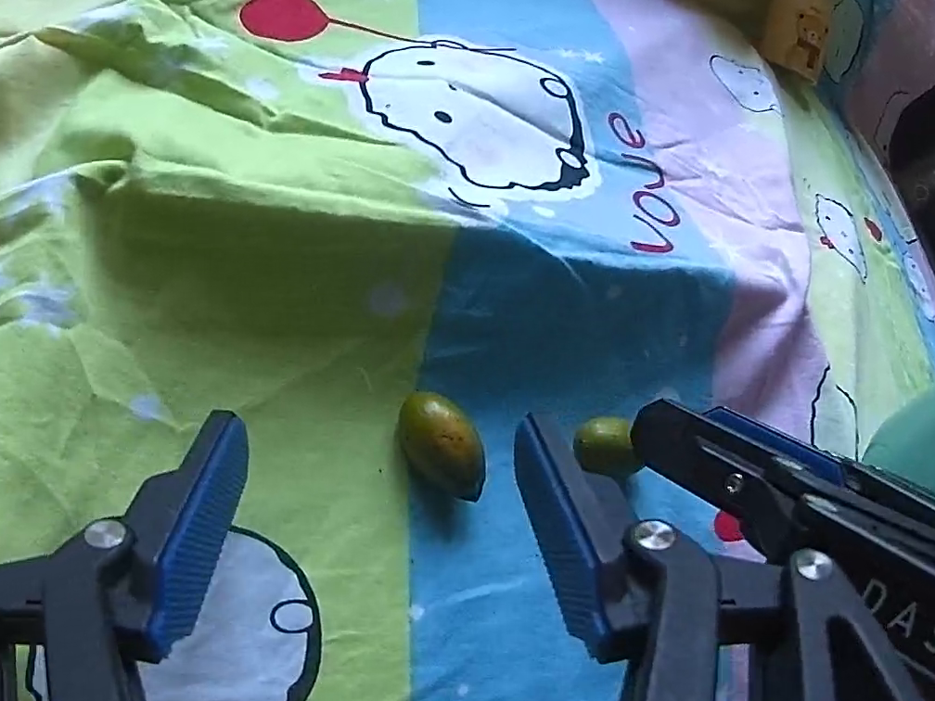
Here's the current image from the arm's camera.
Input: The yellowish fruit at pixel column 437, row 437 less wide than 3.8 centimeters?
(A) Yes
(B) No
Output: (A)
Input: The yellowish fruit at pixel column 437, row 437 — depth?
(A) 13.8 centimeters
(B) 22.5 centimeters
Output: (A)
